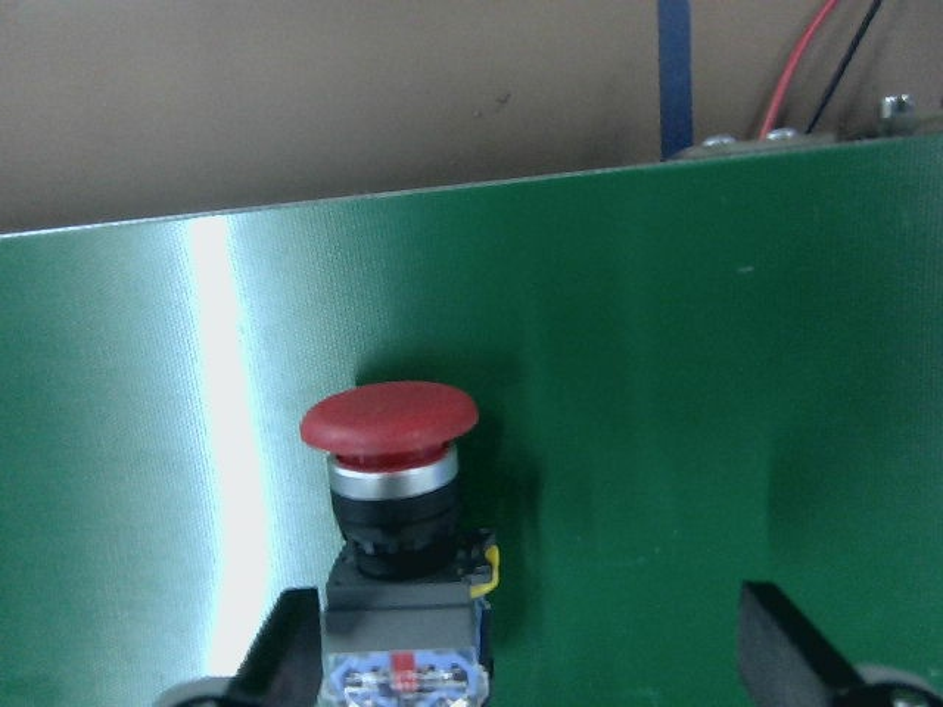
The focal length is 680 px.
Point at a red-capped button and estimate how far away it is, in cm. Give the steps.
Position in the image: (401, 423)
Endpoints: (301, 426), (472, 426)
Size in the image = 472 - 301 = 171 px
Physical size: about 3.7 cm
Distance from the camera = focal length * physical size / size in the image = 680 * 3.7 / 171 = 14.7 cm
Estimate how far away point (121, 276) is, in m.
0.168
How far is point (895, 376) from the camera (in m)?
0.160
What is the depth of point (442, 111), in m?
0.225
